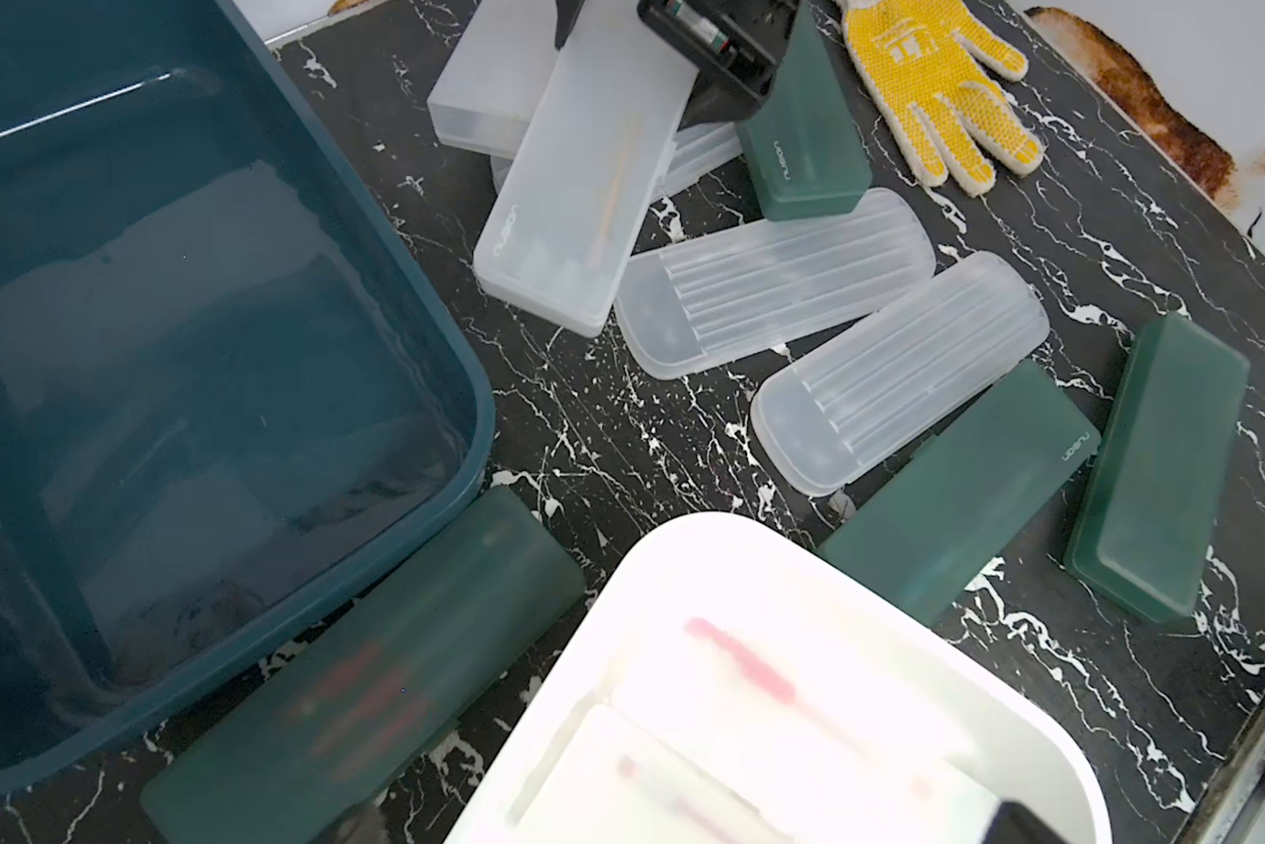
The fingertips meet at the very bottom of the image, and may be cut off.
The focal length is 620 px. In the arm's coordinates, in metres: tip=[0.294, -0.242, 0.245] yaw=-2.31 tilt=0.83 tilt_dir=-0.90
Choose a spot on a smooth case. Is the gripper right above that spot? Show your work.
Smooth case: pixel (583, 172)
Where the gripper would land: (614, 761)
Error right in the picture ~ -0.030 m
Error up in the picture ~ 0.257 m
Picture right, in the arm's axes = (cos(yaw), sin(yaw)) = (cos(-2.31), sin(-2.31)) = (-0.674, -0.739)
Picture up, in the arm's axes = (-sin(yaw), cos(yaw)) = (0.739, -0.674)
Move = error right * picture right + error up * picture up = -0.030 * (-0.674, -0.739) + 0.257 * (0.739, -0.674) = (0.210, -0.151) m
New position = tip + move = (0.294, -0.242) + (0.210, -0.151) = (0.504, -0.393) m
Length of the move = sqrt(0.210**2 + (-0.151)**2) = 0.259 m
Lined up (within 0.02 m)? 0.259 >= 0.02, so no
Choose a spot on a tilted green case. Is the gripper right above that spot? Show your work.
Tilted green case: pixel (802, 144)
Where the gripper would land: (614, 761)
Error right in the picture ~ 0.104 m
Error up in the picture ~ 0.341 m
Picture right, in the arm's axes = (cos(yaw), sin(yaw)) = (cos(-2.31), sin(-2.31)) = (-0.674, -0.739)
Picture up, in the arm's axes = (-sin(yaw), cos(yaw)) = (0.739, -0.674)
Move = error right * picture right + error up * picture up = 0.104 * (-0.674, -0.739) + 0.341 * (0.739, -0.674) = (0.182, -0.307) m
New position = tip + move = (0.294, -0.242) + (0.182, -0.307) = (0.476, -0.549) m
Length of the move = sqrt(0.182**2 + (-0.307)**2) = 0.357 m
Lined up (within 0.02 m)? 0.357 >= 0.02, so no
